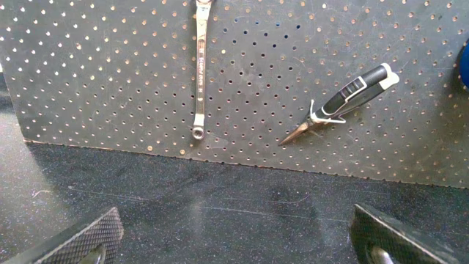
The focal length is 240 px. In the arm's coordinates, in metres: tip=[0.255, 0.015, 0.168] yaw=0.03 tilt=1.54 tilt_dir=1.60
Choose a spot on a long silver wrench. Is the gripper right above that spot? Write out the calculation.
Long silver wrench: at (198, 128)
Going straight down, the gripper lands: below the image
Offset right in the image ≈ -0.051 m
Offset up in the image ≈ 0.231 m
Image right, in the arm's axes = (cos(yaw), sin(yaw)) = (cos(0.03), sin(0.03)) = (1.000, 0.030)
Image up, in the arm's axes = (-sin(yaw), cos(yaw)) = (-0.030, 1.000)
Move = offset right × image right + offset up × image up = -0.051 × (1.000, 0.030) + 0.231 × (-0.030, 1.000) = (-0.058, 0.229) m
Goal = tip + move = (0.255, 0.015) + (-0.058, 0.229) = (0.197, 0.244) m
Distance to move = √((-0.058)² + 0.229²) = 0.236 m
Lined up (within 0.02 m)? 0.236 ≥ 0.02, so no
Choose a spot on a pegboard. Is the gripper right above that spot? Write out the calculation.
Pegboard: at (98, 55)
Going straight down, the gripper lands: below the image
Offset right in the image ≈ -0.196 m
Offset up in the image ≈ 0.252 m
Image right, in the arm's axes = (cos(yaw), sin(yaw)) = (cos(0.03), sin(0.03)) = (1.000, 0.030)
Image up, in the arm's axes = (-sin(yaw), cos(yaw)) = (-0.030, 1.000)
Move = offset right × image right + offset up × image up = -0.196 × (1.000, 0.030) + 0.252 × (-0.030, 1.000) = (-0.204, 0.246) m
Goal = tip + move = (0.255, 0.015) + (-0.204, 0.246) = (0.051, 0.261) m
Distance to move = √((-0.204)² + 0.246²) = 0.320 m
Lined up (within 0.02 m)? 0.320 ≥ 0.02, so no
